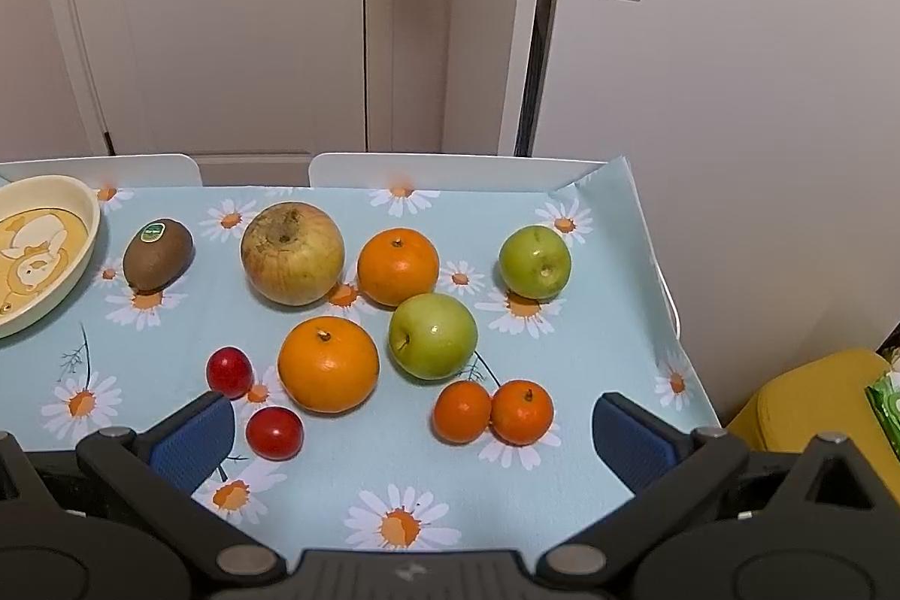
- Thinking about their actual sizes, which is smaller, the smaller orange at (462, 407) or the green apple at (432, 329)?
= smaller orange
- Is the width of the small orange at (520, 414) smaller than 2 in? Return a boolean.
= true
